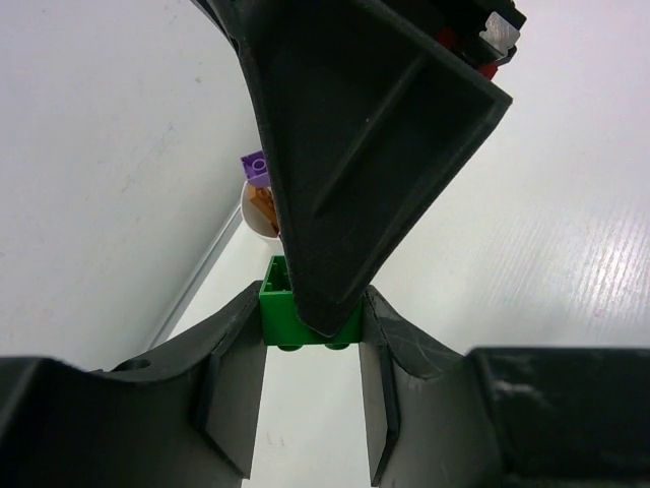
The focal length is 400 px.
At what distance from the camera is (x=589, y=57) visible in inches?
16.68

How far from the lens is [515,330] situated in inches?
13.07

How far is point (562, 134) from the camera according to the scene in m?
0.396

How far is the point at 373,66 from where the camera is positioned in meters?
0.095

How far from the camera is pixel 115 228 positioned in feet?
1.691

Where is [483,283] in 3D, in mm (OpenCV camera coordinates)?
(143, 31, 363)

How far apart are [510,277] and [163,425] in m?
0.351

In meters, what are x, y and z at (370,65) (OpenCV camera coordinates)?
(0.010, -0.044, 0.095)

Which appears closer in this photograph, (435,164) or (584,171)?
(435,164)

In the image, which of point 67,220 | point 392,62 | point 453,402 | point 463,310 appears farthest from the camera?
point 67,220

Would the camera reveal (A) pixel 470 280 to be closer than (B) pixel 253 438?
No

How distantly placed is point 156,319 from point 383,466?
56.5cm

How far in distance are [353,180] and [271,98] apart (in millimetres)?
29

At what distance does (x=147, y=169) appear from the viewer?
20.80 inches

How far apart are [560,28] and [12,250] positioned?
678mm

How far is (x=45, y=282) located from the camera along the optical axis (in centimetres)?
46.9

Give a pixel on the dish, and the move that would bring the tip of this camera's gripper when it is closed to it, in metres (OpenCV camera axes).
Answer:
[251,216], offset (-0.078, -0.053, 0.290)

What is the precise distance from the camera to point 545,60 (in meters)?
0.449
